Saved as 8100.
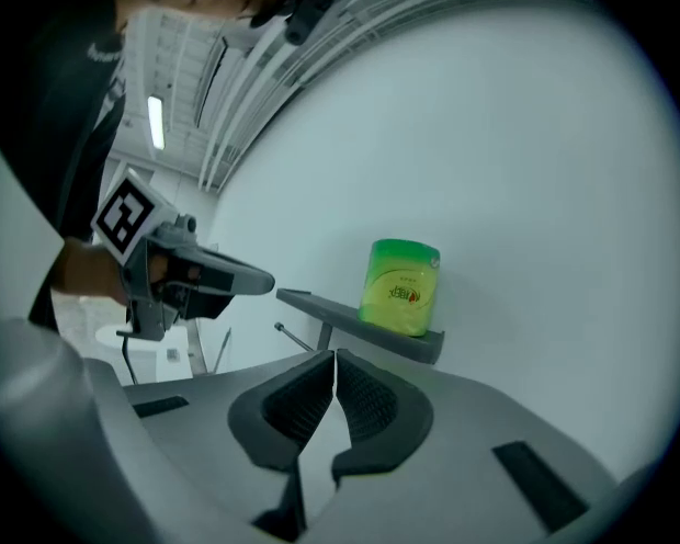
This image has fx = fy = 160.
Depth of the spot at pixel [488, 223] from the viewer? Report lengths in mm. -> 174 mm
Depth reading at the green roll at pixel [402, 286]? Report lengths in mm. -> 166 mm
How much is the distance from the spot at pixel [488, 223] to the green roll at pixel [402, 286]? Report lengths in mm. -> 156 mm
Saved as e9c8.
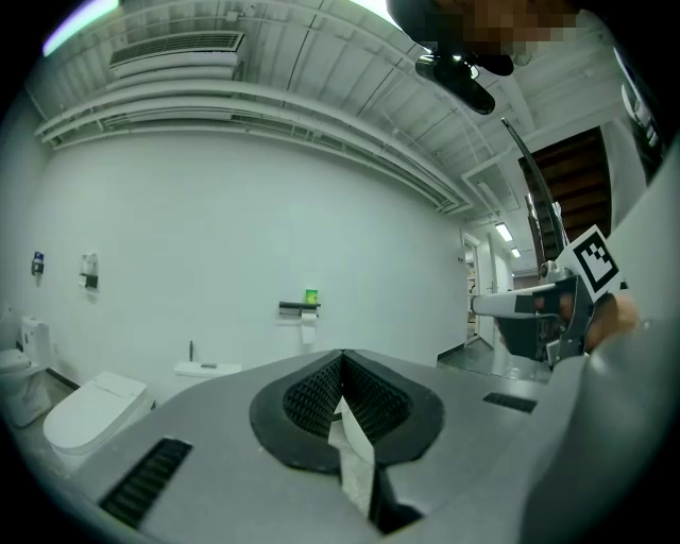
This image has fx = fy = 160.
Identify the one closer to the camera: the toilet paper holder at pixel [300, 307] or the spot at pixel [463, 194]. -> The toilet paper holder at pixel [300, 307]
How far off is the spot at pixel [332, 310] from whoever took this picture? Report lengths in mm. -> 1275 mm
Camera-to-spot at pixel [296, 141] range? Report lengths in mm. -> 1187 mm
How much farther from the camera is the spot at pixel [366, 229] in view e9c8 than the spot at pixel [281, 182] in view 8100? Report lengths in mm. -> 888 mm
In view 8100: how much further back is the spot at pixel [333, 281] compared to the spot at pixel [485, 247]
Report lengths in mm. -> 169 mm
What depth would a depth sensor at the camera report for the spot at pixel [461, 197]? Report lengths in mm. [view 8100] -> 202 mm
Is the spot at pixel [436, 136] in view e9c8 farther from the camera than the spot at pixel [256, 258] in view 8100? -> Yes
